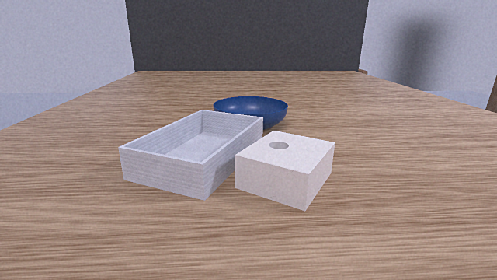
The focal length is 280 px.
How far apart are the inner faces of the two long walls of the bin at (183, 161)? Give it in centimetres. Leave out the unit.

7.8

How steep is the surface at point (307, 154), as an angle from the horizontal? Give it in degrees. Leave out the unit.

0

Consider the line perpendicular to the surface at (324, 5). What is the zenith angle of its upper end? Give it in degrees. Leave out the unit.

90

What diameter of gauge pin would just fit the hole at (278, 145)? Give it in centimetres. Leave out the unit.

1.8

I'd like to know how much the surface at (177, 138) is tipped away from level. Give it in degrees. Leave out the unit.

90

